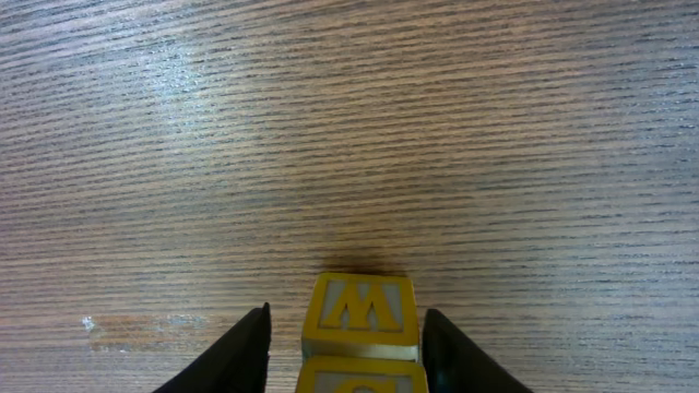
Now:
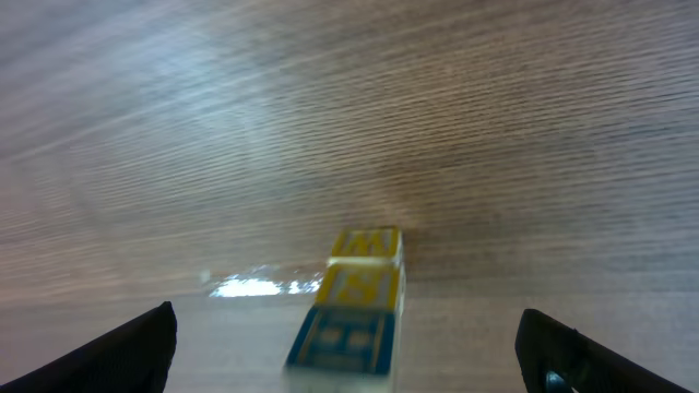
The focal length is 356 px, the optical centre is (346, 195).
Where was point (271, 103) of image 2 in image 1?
[203, 57]
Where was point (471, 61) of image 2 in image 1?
[558, 18]
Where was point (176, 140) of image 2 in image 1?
[32, 107]
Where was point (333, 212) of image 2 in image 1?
[298, 245]
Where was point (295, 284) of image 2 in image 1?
hidden
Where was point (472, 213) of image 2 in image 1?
[514, 261]
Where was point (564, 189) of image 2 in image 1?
[658, 237]
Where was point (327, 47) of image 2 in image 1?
out of view
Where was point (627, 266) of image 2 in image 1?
out of view
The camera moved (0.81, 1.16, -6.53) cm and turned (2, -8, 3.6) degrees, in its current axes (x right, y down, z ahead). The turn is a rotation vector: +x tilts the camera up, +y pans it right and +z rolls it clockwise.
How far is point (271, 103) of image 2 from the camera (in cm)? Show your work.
In image 1: (203, 57)
Lens distortion: small
Corrected for the turn = (203, 57) rotated by (-2, 8, -3.6) degrees = (252, 84)
Parallax in x = 252 - 271 = -19 px
Pixels from centre = 252 - 346 = -94 px
Depth = (focal length * move right - pixels from centre * move ahead) / parallax = (356 * 0.81 - (-94) * (-6.53)) / (-19) = (288.36 - 613.82) / (-19) = -325.46 / (-19) = 17.1 cm
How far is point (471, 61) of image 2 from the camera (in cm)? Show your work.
In image 1: (558, 18)
Lens distortion: small
Corrected for the turn = (558, 18) rotated by (-2, 8, -3.6) degrees = (614, 1)
Parallax in x = 614 - 471 = 143 px
Pixels from centre = 614 - 346 = 268 px
Depth = (focal length * move right - pixels from centre * move ahead) / parallax = (356 * 0.81 - 268 * (-6.53)) / 143 = (288.36 - (-1750.04)) / 143 = 2038.4 / 143 = 14.3 cm
